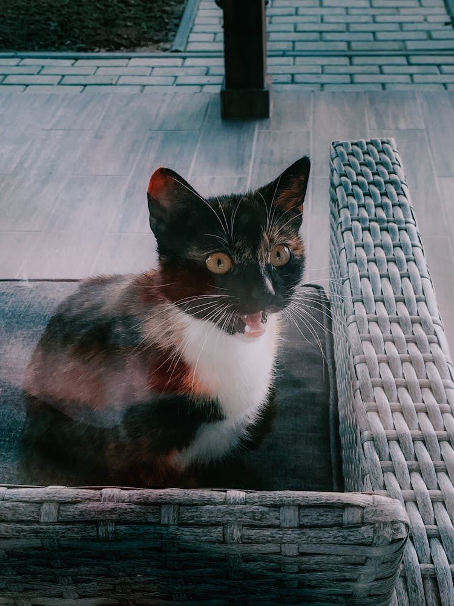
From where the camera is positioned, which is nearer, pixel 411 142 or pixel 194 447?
pixel 194 447

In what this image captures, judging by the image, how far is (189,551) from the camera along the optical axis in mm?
609

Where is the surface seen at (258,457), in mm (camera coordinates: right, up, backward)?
(44, -216, -833)

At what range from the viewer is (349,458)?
85cm

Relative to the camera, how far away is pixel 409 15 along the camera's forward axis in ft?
8.14

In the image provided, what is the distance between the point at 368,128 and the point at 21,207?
0.93 metres

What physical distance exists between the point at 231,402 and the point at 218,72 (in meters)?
1.84

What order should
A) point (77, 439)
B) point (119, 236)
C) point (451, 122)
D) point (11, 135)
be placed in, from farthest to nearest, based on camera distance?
1. point (451, 122)
2. point (11, 135)
3. point (119, 236)
4. point (77, 439)

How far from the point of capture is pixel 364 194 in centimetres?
118

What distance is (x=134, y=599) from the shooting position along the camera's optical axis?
664 millimetres

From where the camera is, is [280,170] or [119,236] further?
[280,170]

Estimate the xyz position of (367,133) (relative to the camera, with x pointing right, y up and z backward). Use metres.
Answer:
(0.38, 0.46, -1.61)

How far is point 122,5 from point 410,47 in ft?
3.91

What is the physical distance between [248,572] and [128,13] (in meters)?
1.62

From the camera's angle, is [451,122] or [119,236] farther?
[451,122]

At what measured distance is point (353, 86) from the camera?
1.96 metres

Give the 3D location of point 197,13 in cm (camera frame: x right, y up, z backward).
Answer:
(-11, 110, -227)

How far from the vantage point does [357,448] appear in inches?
32.7

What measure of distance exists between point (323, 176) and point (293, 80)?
934mm

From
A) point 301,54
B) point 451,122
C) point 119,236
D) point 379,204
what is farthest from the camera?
point 301,54

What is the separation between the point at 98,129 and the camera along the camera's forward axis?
155cm

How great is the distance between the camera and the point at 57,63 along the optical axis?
1.76 metres

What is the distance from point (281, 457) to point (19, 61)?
1304 mm
